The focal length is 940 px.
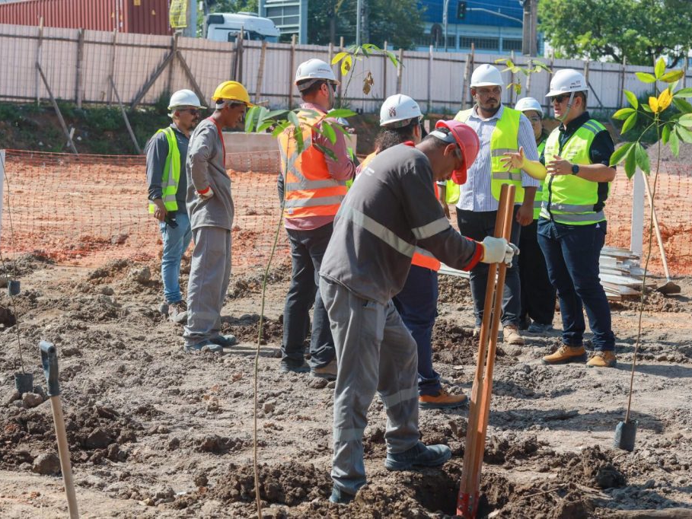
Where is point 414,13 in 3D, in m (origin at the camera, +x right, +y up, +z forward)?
(4.28, 15.38, 58.73)

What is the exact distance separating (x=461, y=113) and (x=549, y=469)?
3.23 m

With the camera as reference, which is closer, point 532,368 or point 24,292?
point 532,368

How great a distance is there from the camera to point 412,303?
567cm

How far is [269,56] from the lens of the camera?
2747 cm

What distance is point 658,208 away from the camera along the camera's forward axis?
1630cm

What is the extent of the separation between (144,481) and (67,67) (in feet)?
71.7

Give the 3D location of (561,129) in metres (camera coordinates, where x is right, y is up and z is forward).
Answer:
(1.52, 0.92, 6.65)

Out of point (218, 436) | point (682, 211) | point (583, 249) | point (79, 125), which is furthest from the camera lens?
point (79, 125)

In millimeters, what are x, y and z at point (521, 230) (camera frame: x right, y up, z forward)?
(1493, 249, 7990)

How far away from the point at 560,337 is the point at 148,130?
61.7 feet

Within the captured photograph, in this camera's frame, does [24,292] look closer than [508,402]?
No

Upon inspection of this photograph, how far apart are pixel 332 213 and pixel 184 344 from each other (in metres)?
1.96

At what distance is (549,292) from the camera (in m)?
8.01

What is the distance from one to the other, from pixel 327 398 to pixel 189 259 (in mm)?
5244

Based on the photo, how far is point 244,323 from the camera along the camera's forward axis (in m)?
8.35

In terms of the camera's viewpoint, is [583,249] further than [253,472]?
Yes

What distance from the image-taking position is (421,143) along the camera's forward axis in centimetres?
427

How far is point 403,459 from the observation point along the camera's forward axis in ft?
15.4

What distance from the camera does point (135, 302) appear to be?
921 cm

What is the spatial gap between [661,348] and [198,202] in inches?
150

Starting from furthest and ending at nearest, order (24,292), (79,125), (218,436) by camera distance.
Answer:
1. (79,125)
2. (24,292)
3. (218,436)

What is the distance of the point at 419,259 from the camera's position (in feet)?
17.9
